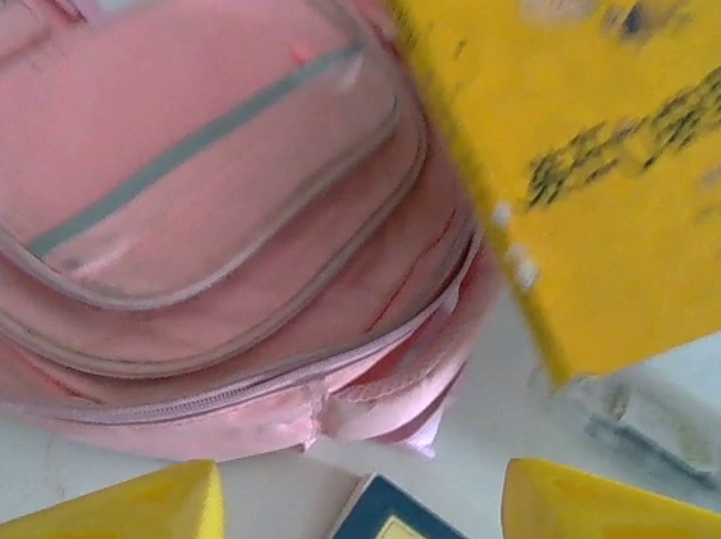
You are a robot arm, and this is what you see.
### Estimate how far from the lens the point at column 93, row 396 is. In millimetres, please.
Around 240 millimetres.

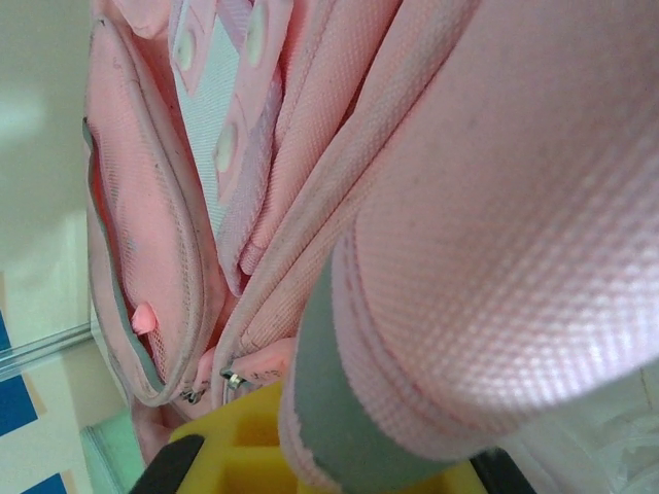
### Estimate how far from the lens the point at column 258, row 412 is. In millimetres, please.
Around 73 millimetres.

